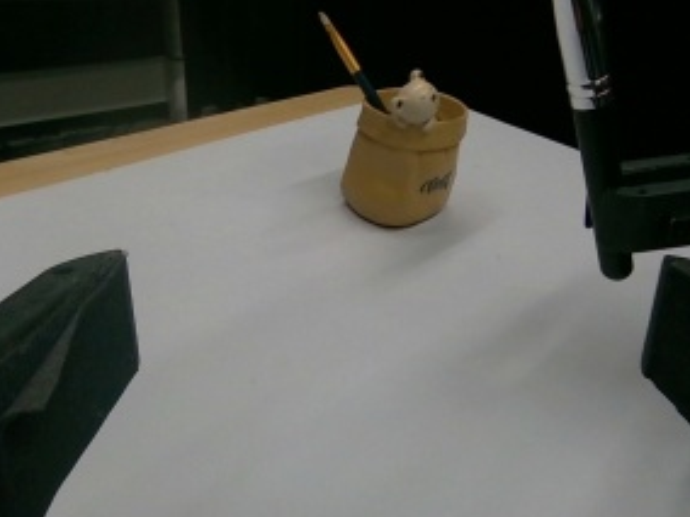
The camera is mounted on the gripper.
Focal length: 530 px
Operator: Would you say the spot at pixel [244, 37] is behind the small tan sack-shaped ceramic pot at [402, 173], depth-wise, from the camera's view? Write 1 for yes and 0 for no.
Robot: 1
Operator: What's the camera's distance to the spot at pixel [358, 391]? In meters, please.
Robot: 0.253 m
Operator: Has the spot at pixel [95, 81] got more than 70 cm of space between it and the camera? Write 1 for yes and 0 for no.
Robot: 1
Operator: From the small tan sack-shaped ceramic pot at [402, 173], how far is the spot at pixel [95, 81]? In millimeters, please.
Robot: 1556 mm
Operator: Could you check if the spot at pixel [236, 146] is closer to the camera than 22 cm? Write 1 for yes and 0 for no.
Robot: 0
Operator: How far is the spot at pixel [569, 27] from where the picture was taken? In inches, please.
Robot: 6.2 in
